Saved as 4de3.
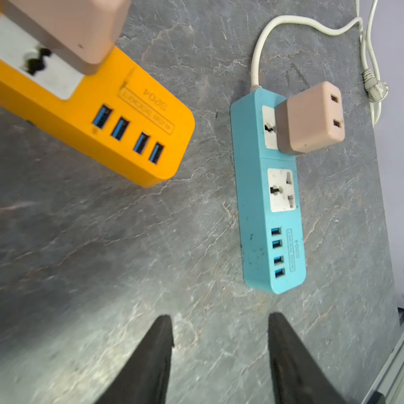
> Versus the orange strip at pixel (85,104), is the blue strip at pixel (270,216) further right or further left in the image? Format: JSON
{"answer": "right"}
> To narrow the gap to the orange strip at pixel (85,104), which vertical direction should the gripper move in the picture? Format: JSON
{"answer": "up"}
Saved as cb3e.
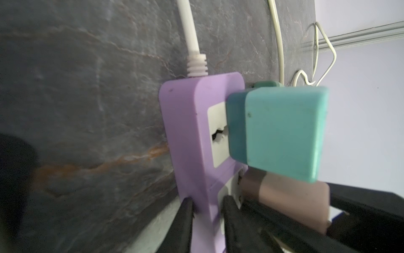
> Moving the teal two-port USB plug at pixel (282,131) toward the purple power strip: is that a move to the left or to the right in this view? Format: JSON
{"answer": "left"}
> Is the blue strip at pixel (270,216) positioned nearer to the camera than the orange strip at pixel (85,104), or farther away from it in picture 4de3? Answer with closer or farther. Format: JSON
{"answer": "farther"}
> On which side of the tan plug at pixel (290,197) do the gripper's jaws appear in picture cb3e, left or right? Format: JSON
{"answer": "left"}
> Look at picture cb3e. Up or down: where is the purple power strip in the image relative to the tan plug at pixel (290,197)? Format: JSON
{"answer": "up"}
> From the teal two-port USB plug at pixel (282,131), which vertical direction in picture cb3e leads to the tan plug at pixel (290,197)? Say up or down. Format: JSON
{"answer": "down"}
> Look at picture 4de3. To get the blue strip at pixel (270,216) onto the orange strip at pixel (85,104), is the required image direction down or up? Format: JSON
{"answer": "up"}
